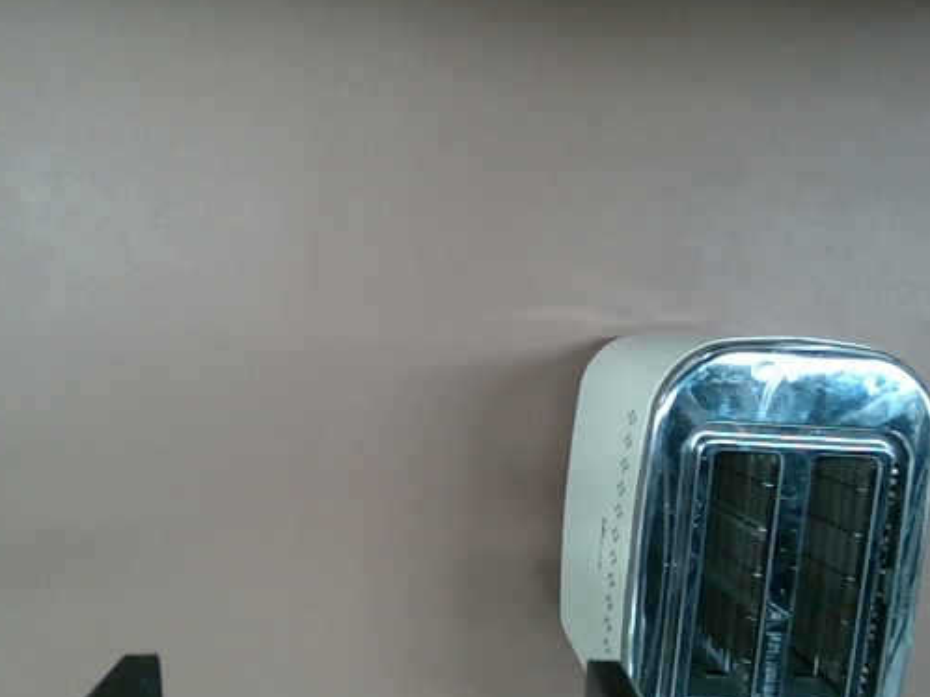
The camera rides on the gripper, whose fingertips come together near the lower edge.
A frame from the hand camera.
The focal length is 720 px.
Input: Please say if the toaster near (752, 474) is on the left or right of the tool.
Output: right
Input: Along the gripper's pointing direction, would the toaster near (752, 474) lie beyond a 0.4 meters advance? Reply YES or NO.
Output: NO
